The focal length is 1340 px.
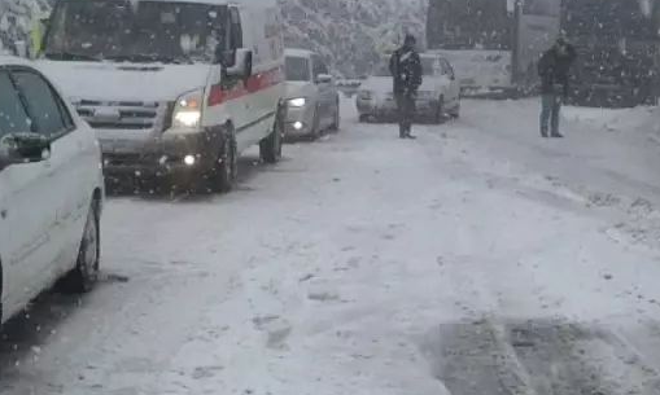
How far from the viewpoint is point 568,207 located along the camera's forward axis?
530 inches

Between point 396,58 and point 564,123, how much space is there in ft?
19.4

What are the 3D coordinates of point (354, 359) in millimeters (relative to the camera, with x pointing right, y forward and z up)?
(134, 7249, -879)

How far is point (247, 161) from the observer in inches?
787

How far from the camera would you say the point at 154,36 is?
1537cm

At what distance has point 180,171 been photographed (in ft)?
47.1

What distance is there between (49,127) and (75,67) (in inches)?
239

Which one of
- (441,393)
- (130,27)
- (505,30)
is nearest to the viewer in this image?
(441,393)

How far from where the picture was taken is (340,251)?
10.9 metres

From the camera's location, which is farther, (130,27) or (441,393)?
(130,27)

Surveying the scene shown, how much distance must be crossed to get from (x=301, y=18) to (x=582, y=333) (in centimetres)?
4609

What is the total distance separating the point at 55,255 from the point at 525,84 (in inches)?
1290

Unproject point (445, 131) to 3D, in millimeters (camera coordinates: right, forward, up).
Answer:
(2260, 26126, 1294)

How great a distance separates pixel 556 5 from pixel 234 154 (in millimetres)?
26994

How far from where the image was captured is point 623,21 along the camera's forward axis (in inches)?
1430

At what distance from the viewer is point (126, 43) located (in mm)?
15325

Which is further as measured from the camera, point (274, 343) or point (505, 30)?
point (505, 30)

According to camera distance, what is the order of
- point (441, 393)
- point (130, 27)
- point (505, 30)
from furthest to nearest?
point (505, 30) → point (130, 27) → point (441, 393)

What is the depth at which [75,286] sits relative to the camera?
366 inches

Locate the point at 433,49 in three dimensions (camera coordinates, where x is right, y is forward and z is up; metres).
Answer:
(3.05, 39.25, 4.32)

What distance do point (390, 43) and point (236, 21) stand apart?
3195 centimetres

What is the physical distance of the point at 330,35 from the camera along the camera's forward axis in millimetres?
54537
